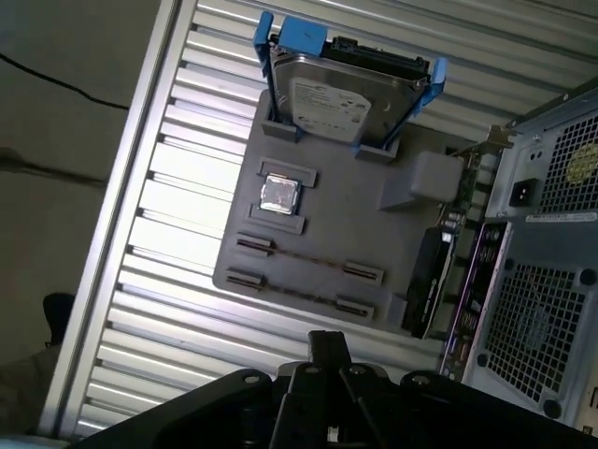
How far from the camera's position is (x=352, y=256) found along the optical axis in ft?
1.20

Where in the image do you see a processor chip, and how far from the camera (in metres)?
(278, 195), 0.355 metres

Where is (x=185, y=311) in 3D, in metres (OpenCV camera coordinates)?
(-0.116, 0.084, 0.373)

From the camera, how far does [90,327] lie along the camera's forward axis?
37.3 centimetres

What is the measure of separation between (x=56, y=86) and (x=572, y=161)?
1298 millimetres

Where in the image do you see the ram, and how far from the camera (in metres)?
[308,259], 0.365 metres

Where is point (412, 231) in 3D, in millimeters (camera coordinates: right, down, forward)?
(112, 3, 366)

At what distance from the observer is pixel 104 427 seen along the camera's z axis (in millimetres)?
373

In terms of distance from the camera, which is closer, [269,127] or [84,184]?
[269,127]

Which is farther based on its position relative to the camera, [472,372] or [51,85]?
[51,85]

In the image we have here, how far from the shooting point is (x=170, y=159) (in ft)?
1.23

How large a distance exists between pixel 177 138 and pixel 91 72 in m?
0.94

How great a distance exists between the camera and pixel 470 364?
1.043 feet

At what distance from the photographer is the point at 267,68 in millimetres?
248

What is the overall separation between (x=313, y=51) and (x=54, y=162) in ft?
3.79

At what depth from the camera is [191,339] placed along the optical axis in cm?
37.3

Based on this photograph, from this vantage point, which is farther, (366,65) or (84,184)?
(84,184)

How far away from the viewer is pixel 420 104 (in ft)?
0.79

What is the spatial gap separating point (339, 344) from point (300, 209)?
0.23m
